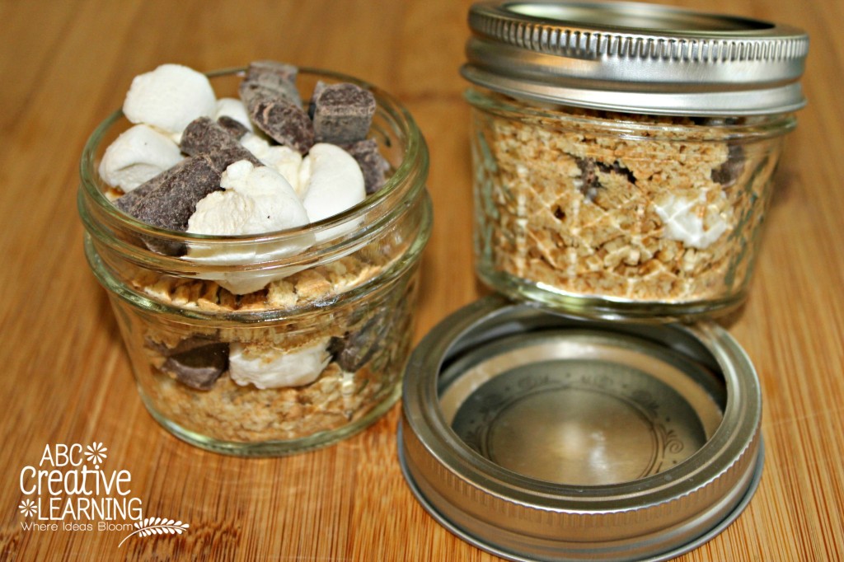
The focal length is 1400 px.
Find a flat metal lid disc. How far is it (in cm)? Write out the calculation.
Location: (579, 433)
Edge pixels: (405, 418), (759, 448)
Span in pixels = √((759 − 405)² + (448 − 418)²) = 355 px
Physical span ≈ 7.2 cm
Depth = focal length × physical span / span in pixels = 1400 × 7.2 / 355 = 28.4 cm
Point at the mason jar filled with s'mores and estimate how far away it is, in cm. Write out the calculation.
Location: (257, 250)
Edge pixels: (231, 71), (291, 452)
Span in pixels = √((291 − 231)² + (452 − 71)²) = 386 px
Physical span ≈ 7.6 cm
Depth = focal length × physical span / span in pixels = 1400 × 7.6 / 386 = 27.6 cm
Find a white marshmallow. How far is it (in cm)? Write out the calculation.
Location: (247, 217)
Edge pixels: (223, 285), (269, 169)
Span in pixels = √((269 − 223)² + (285 − 169)²) = 125 px
Physical span ≈ 2.3 cm
Depth = focal length × physical span / span in pixels = 1400 × 2.3 / 125 = 25.8 cm
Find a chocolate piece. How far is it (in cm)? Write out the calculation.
Location: (174, 194)
Edge pixels: (135, 217), (218, 166)
Span in pixels = √((218 − 135)² + (217 − 166)²) = 97 px
Physical span ≈ 1.8 cm
Depth = focal length × physical span / span in pixels = 1400 × 1.8 / 97 = 26.0 cm
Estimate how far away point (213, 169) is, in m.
0.265
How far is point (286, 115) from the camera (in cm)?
28.5
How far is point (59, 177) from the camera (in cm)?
37.0
